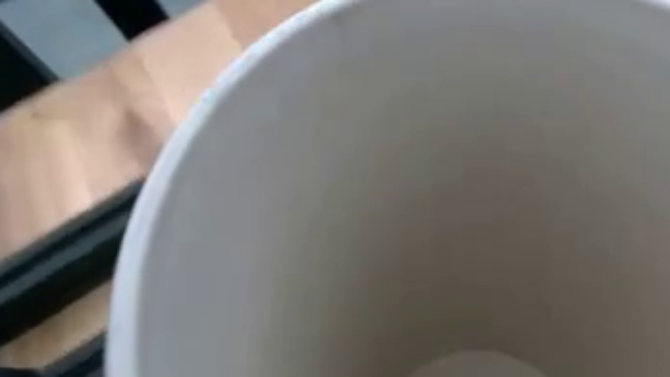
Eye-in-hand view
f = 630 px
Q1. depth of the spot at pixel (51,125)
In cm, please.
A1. The z-distance from the camera to the spot at pixel (51,125) is 32.8 cm.

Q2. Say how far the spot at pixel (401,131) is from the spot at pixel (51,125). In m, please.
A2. The real-world distance between the spot at pixel (401,131) and the spot at pixel (51,125) is approximately 0.280 m.

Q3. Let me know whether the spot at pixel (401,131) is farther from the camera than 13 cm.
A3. No

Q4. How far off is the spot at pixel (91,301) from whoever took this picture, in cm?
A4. The distance from the camera to the spot at pixel (91,301) is 25.8 cm.

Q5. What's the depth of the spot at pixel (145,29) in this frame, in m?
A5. The range from the camera to the spot at pixel (145,29) is 1.130 m.

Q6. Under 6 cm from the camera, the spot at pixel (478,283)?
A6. No

